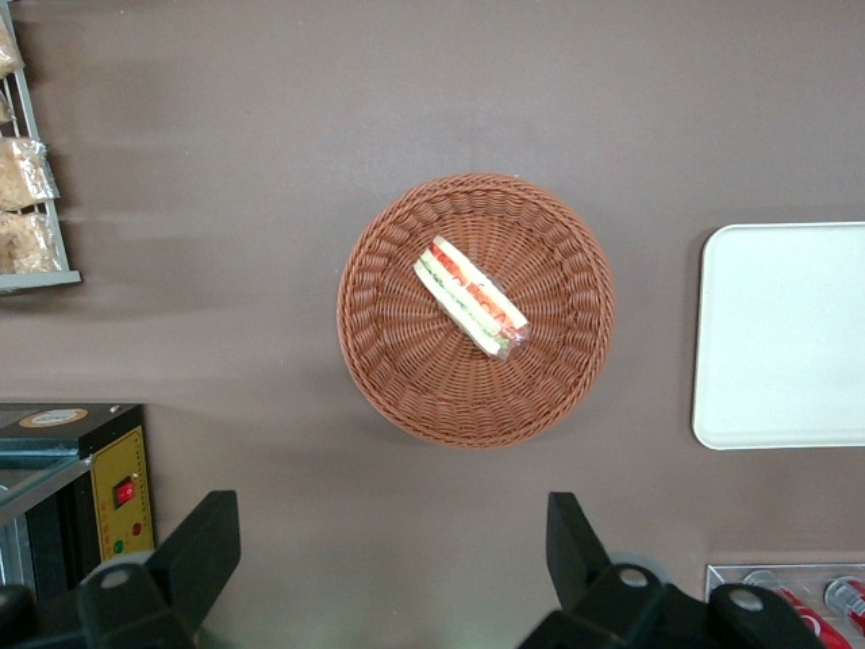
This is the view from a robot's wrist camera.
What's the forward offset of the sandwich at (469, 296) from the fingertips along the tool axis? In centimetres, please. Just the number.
35.9
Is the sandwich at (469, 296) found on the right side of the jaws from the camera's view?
yes
